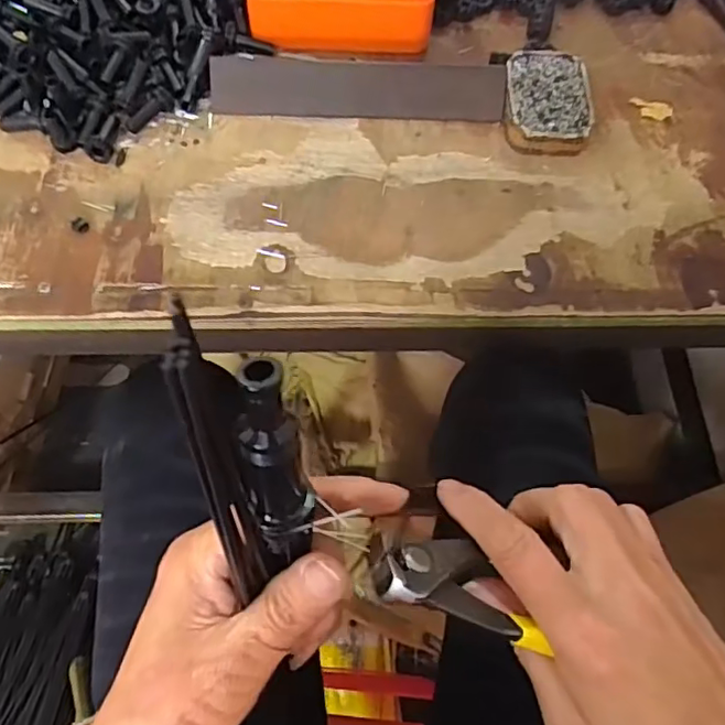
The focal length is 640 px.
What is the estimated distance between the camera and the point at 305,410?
1121 millimetres

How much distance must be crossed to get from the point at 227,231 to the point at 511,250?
7.56 inches

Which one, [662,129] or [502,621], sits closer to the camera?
[502,621]

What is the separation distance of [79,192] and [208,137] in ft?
0.322

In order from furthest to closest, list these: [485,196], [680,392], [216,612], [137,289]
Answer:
[680,392] > [485,196] > [137,289] > [216,612]

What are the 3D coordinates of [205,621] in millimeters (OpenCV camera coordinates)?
(-57, 95, 235)

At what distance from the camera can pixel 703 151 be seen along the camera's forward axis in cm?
47.3

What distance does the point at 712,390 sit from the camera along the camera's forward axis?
926mm

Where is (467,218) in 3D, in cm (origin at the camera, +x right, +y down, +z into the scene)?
(7.3, -10.0, 44.5)

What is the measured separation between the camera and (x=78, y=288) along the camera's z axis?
1.334 ft

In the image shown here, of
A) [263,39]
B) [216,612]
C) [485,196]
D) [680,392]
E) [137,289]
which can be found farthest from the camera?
[680,392]

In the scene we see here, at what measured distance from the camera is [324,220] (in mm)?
440

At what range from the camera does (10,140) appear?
45.5 centimetres

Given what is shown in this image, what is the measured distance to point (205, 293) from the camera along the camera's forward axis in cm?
41.1

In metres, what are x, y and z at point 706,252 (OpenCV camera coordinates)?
(0.232, -0.074, 0.433)

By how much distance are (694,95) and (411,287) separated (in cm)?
28.6

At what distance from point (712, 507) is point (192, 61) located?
2.120 ft

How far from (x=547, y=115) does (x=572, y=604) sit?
36.1 cm

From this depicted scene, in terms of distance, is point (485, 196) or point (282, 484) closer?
point (282, 484)

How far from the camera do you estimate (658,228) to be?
442 mm

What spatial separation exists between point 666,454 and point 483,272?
692mm

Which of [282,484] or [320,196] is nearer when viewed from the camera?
[282,484]

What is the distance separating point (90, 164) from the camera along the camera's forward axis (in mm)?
449
